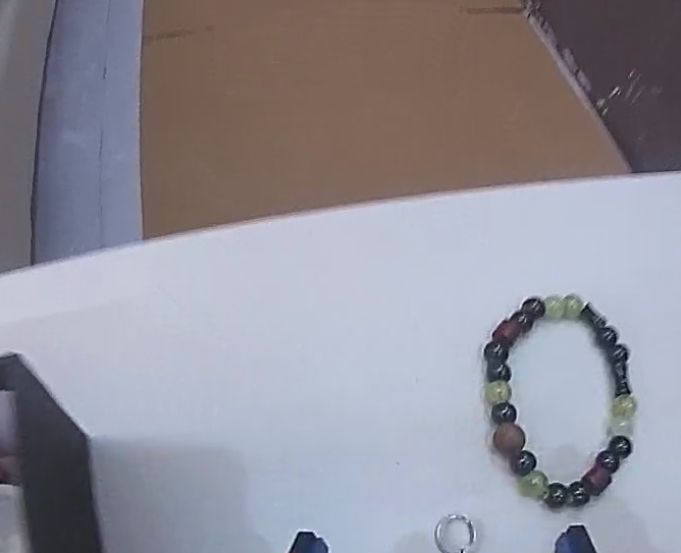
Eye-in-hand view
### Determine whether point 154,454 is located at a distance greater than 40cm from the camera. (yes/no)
No.

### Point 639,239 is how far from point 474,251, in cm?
7cm.

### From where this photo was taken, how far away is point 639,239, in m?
0.23m.

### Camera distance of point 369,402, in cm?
19cm.

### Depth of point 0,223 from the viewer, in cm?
52cm.

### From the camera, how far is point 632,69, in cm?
83cm.

